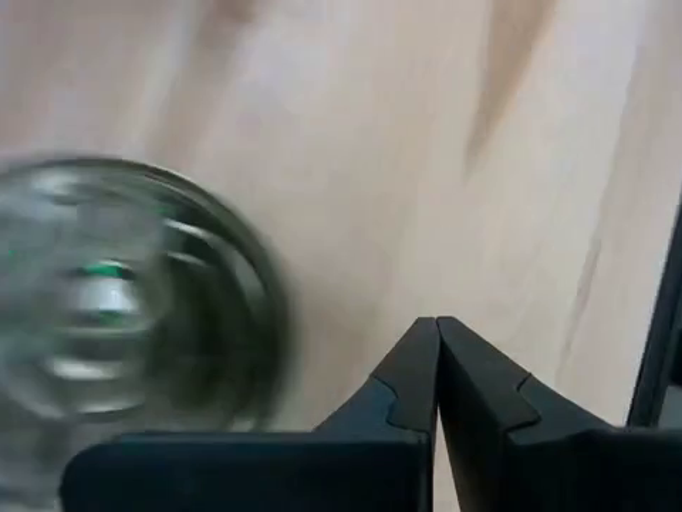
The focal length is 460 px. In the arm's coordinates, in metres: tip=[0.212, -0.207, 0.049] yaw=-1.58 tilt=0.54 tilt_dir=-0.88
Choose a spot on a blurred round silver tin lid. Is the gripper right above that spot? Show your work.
Blurred round silver tin lid: pixel (83, 313)
Where the gripper would land: (354, 311)
Error right in the image ~ -0.083 m
Error up in the image ~ 0.003 m
Image right, in the arm's axes = (cos(yaw), sin(yaw)) = (cos(-1.58), sin(-1.58)) = (-0.009, -1.000)
Image up, in the arm's axes = (-sin(yaw), cos(yaw)) = (1.000, -0.009)
Move = error right * image right + error up * image up = -0.083 * (-0.009, -1.000) + 0.003 * (1.000, -0.009) = (0.004, 0.083) m
Goal = tip + move = (0.212, -0.207) + (0.004, 0.083) = (0.216, -0.124) m
Distance to move = sqrt(0.004**2 + 0.083**2) = 0.083 m
Lined up (within 0.02 m)? 0.083 >= 0.02, so no
